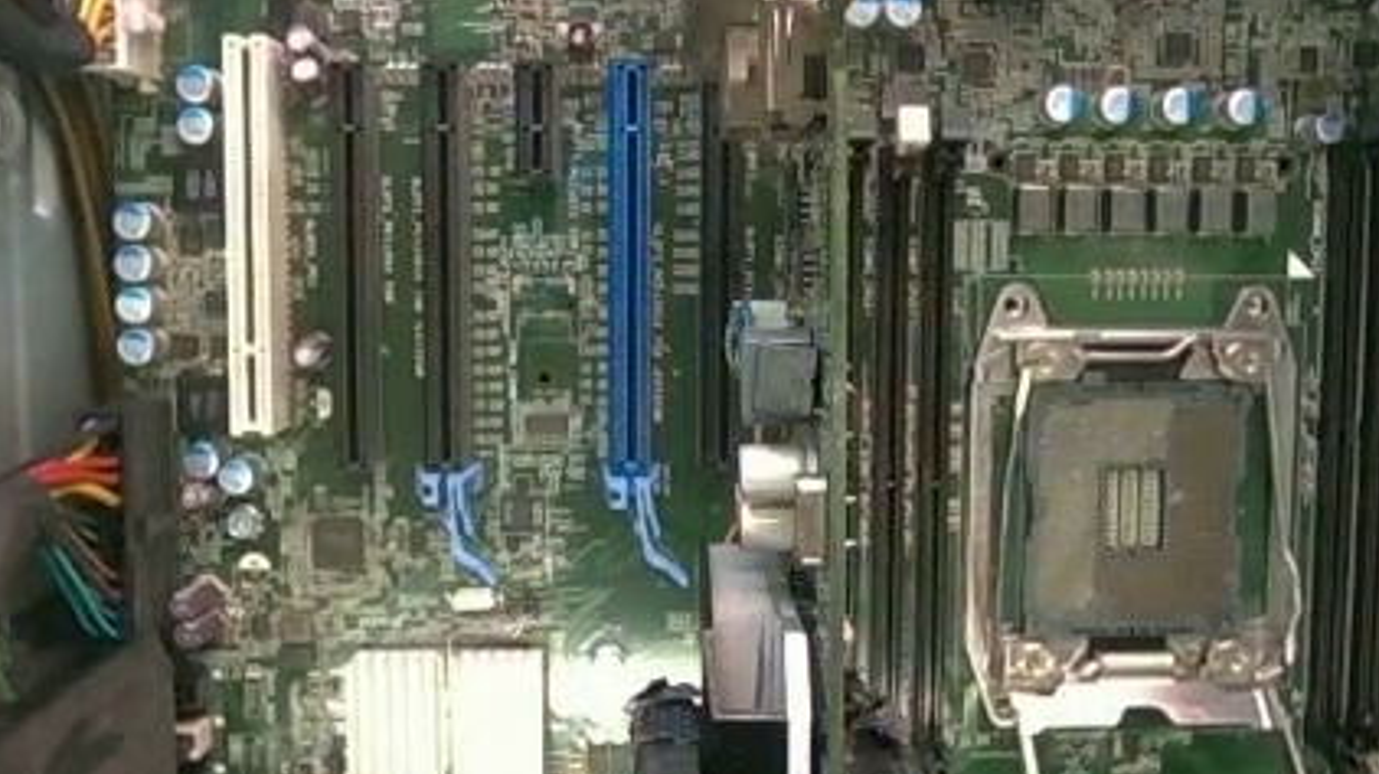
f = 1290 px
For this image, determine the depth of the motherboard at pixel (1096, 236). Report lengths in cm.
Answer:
From the lens, the motherboard at pixel (1096, 236) is about 29.2 cm away.
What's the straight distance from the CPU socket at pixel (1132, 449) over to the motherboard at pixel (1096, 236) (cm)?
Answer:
The actual distance between the CPU socket at pixel (1132, 449) and the motherboard at pixel (1096, 236) is close to 4.9 cm.
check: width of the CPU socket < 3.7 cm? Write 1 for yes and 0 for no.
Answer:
0
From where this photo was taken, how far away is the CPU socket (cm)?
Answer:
The CPU socket appears at a camera distance of 29.5 cm.
